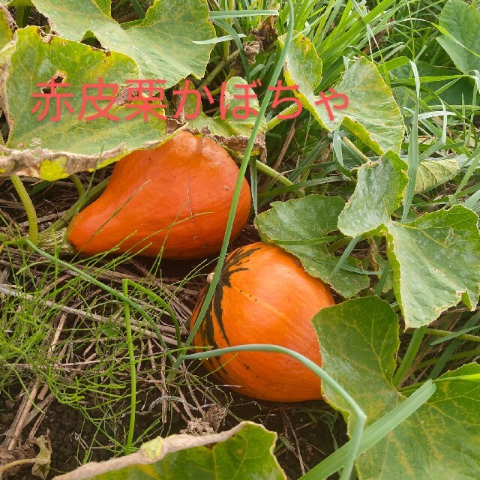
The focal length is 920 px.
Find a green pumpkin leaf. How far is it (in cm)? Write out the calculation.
Pixel: (193, 457)
Endpoints: (54, 478), (272, 451)
Span in the image = √((272 − 54)² + (478 − 451)²) = 220 px
Physical span ≈ 19.0 cm
Depth = focal length × physical span / span in the image = 920 × 19.0 / 220 = 79.5 cm
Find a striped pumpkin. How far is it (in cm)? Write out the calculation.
Pixel: (264, 319)
Endpoints: (258, 244), (270, 400)
Span in the image = √((270 − 258)² + (400 − 244)²) = 156 px
Physical span ≈ 16.6 cm
Depth = focal length × physical span / span in the image = 920 × 16.6 / 156 = 97.9 cm
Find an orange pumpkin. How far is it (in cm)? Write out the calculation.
Pixel: (165, 203)
Endpoints: (67, 236), (246, 181)
Span in the image = √((246 − 67)² + (236 − 181)²) = 187 px
Physical span ≈ 20.6 cm
Depth = focal length × physical span / span in the image = 920 × 20.6 / 187 = 101.3 cm
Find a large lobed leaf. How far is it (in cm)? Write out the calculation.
Pixel: (358, 91)
Endpoints: (279, 39), (402, 138)
Span in the image = √((402 − 279)² + (138 − 39)²) = 158 px
Physical span ≈ 17.7 cm
Depth = focal length × physical span / span in the image = 920 × 17.7 / 158 = 103.1 cm
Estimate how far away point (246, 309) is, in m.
0.964
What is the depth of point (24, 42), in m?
0.929
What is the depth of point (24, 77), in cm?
94.3
